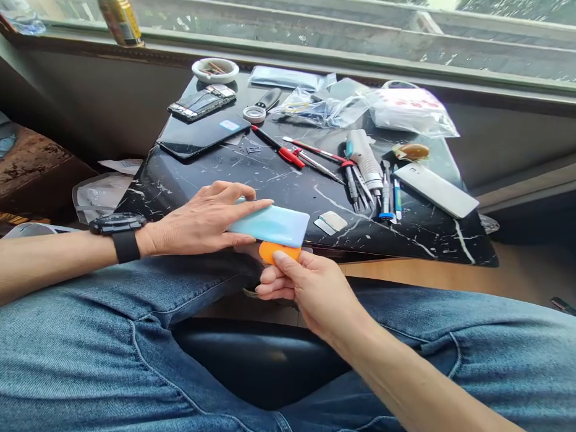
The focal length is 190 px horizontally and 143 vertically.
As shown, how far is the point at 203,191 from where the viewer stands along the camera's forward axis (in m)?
0.241

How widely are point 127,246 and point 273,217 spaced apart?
0.596 ft

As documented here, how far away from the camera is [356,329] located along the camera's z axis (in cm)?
18.2

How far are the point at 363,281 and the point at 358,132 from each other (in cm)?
36.7

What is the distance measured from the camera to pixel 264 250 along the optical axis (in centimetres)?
25.7

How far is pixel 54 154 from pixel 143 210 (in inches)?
24.40

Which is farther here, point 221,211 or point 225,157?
point 225,157

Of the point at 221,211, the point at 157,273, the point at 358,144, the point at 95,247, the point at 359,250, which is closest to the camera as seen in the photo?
the point at 95,247

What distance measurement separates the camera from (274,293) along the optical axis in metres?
0.232

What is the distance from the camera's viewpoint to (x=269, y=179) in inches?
12.57

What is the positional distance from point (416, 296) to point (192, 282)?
1.163 ft

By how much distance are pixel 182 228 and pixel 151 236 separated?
0.033 metres

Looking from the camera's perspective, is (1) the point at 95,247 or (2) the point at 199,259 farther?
(2) the point at 199,259

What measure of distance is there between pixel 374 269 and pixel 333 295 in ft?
2.932

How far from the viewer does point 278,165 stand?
338 millimetres

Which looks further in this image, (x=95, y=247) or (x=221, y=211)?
(x=221, y=211)

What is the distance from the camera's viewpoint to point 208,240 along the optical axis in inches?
8.11

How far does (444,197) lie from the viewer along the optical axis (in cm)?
37.6

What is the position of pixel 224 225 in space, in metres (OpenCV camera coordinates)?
(-0.076, 0.015, 0.219)

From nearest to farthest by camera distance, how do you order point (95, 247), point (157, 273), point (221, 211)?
point (95, 247), point (221, 211), point (157, 273)

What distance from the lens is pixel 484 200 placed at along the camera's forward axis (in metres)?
0.875

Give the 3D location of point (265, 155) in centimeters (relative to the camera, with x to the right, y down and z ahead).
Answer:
(-4.3, -14.5, 34.2)

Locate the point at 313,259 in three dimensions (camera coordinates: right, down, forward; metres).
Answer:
(0.028, 0.069, 0.247)
